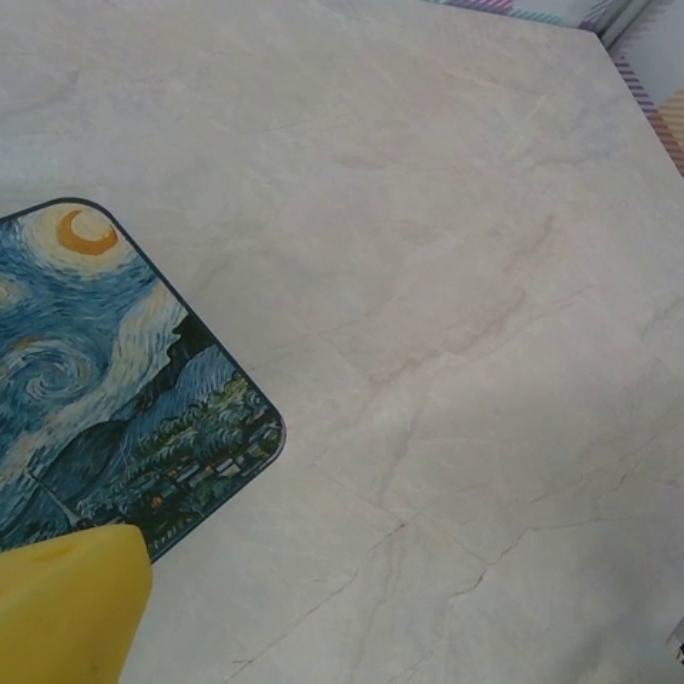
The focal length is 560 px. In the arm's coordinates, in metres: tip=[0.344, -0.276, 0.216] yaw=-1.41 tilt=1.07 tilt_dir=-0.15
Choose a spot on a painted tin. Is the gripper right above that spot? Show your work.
Painted tin: pixel (104, 399)
Spot straight below the gripper: (213, 627)
Gap right in the image ~ -0.061 m
Gap up in the image ~ 0.064 m
Image right, in the arm's axes = (cos(yaw), sin(yaw)) = (cos(-1.41), sin(-1.41)) = (0.160, -0.987)
Image up, in the arm's axes = (-sin(yaw), cos(yaw)) = (0.987, 0.160)
Move = gap right * image right + gap up * image up = -0.061 * (0.160, -0.987) + 0.064 * (0.987, 0.160) = (0.053, 0.070) m
Target = tip + move = (0.344, -0.276) + (0.053, 0.070) = (0.397, -0.206) m
Distance to move = sqrt(0.053**2 + 0.070**2) = 0.088 m
Lined up (within 0.02 m)? 0.088 >= 0.02, so no
